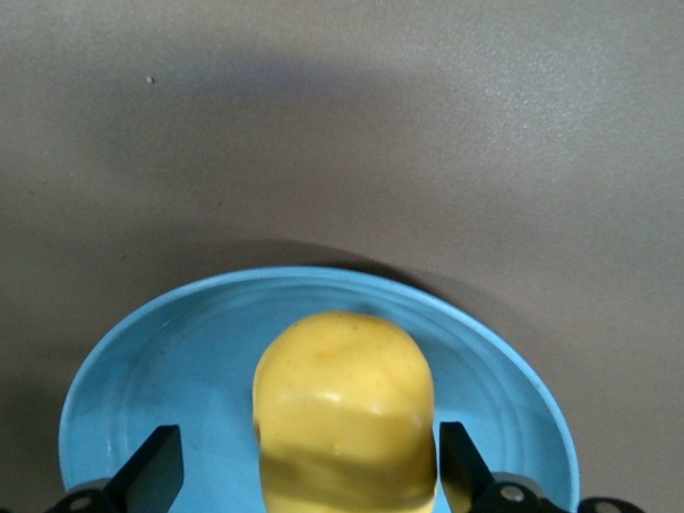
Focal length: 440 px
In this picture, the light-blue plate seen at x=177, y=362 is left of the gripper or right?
left
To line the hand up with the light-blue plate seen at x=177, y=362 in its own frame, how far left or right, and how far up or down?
left by 5.1 centimetres, up by 2.5 centimetres
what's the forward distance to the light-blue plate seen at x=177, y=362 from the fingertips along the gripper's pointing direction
0.6 centimetres
